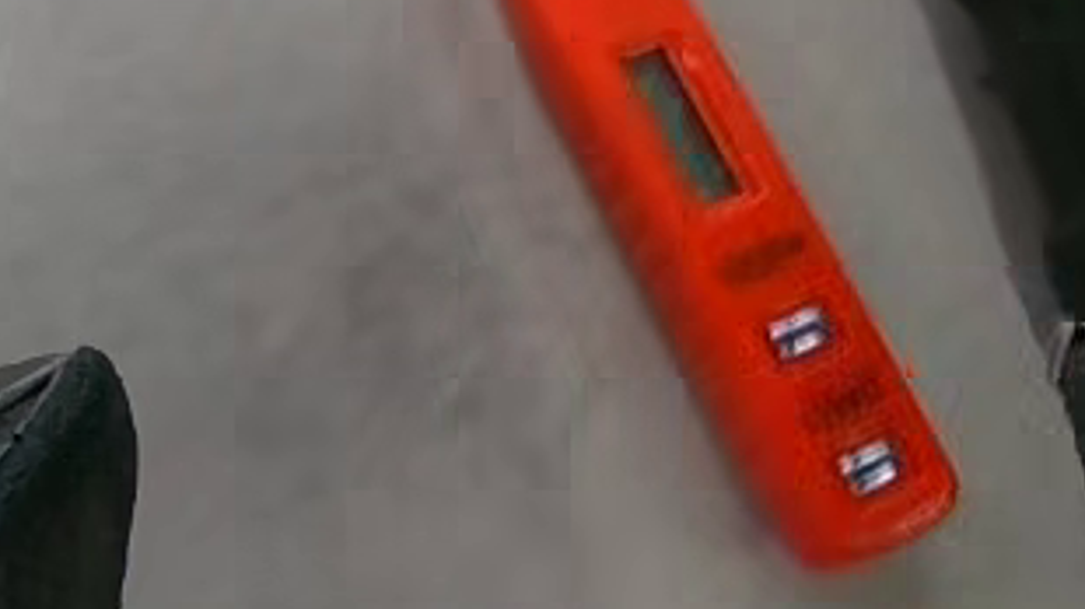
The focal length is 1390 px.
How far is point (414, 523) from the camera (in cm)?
13.3
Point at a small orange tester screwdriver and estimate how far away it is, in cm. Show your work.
Pixel: (796, 376)
Opposite edges: (542, 92), (692, 8)
Apparent size = √((692 − 542)² + (92 − 8)²) = 172 px
Physical size ≈ 1.9 cm
Distance = focal length × physical size ÷ apparent size = 1390 × 1.9 ÷ 172 = 15.4 cm
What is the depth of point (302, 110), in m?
0.15
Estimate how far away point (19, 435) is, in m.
0.08
